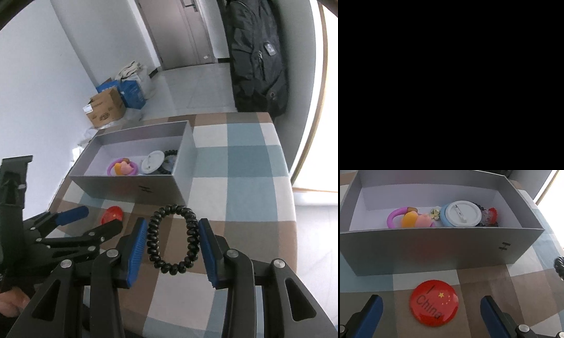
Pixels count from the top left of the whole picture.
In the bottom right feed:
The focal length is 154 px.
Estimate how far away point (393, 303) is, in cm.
12.9
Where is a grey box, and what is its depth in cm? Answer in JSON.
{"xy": [435, 250], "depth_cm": 12.0}
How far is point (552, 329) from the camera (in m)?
0.125
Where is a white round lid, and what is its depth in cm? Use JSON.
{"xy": [463, 212], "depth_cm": 16.9}
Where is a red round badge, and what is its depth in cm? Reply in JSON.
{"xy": [433, 306], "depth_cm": 12.5}
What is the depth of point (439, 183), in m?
0.167
